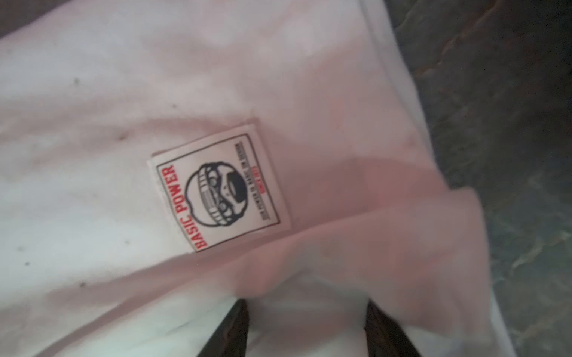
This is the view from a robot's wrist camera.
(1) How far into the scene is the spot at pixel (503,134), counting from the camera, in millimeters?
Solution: Approximately 86 millimetres
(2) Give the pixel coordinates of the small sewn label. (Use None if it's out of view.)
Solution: (219,186)
